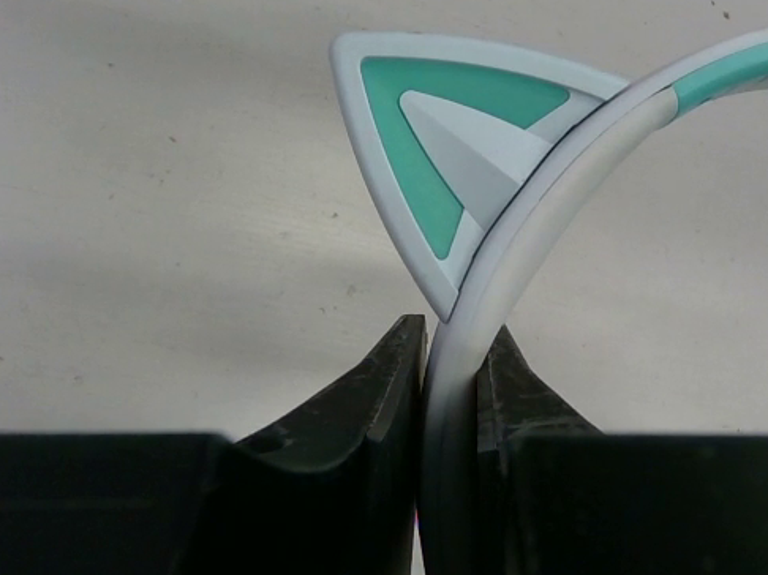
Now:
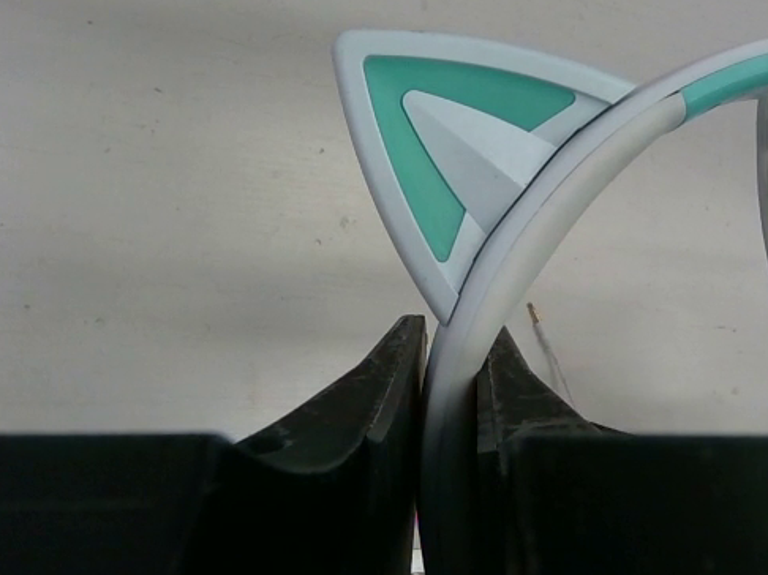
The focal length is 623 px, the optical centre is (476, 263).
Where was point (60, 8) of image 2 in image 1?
[83, 47]
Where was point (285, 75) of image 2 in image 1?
[306, 134]
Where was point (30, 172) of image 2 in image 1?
[26, 213]
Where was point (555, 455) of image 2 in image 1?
on the gripper
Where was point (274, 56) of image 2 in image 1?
[297, 114]
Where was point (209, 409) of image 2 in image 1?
hidden
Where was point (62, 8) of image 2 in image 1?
[84, 48]
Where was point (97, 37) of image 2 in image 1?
[116, 79]
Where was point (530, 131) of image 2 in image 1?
moved
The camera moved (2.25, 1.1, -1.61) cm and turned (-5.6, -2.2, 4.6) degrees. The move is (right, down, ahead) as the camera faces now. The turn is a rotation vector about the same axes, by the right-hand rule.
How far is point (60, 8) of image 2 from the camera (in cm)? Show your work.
In image 1: (83, 47)
Lens distortion: small
Corrected for the turn = (83, 47) rotated by (5.6, 2.2, -4.6) degrees = (84, 15)
Parallax in x = 84 - 60 = 24 px
Pixels from centre = 84 - 476 = -392 px
Depth = (focal length · move right - pixels from centre · move ahead) / parallax = (623 · 2.25 - (-392) · (-1.61)) / 24 = (1401.75 - 631.12) / 24 = 770.63 / 24 = 32.1 cm
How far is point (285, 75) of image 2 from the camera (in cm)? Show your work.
In image 1: (306, 134)
Lens distortion: small
Corrected for the turn = (306, 134) rotated by (5.6, 2.2, -4.6) degrees = (315, 84)
Parallax in x = 315 - 285 = 30 px
Pixels from centre = 315 - 476 = -161 px
Depth = (focal length · move right - pixels from centre · move ahead) / parallax = (623 · 2.25 - (-161) · (-1.61)) / 30 = (1401.75 - 259.21) / 30 = 1142.54 / 30 = 38.1 cm
